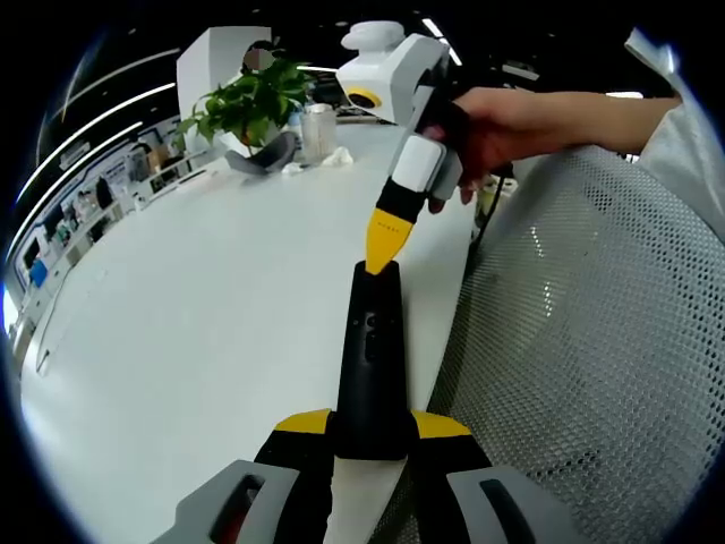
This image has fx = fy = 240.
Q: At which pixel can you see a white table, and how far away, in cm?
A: (204, 295), 19 centimetres
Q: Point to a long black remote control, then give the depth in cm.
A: (368, 340), 14 centimetres
